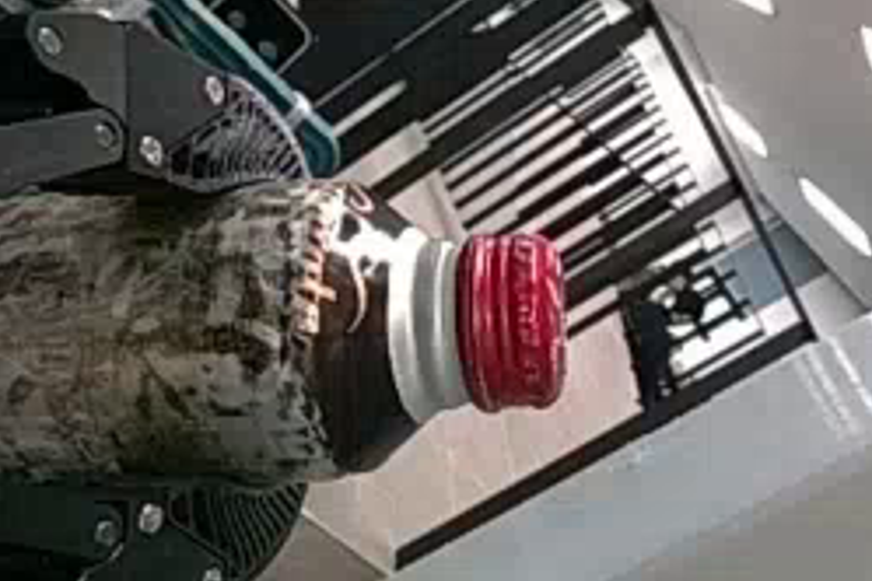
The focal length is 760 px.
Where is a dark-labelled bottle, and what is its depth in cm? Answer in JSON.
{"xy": [229, 337], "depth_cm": 13.2}
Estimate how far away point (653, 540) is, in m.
0.190
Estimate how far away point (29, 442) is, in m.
0.143
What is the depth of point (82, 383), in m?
0.138
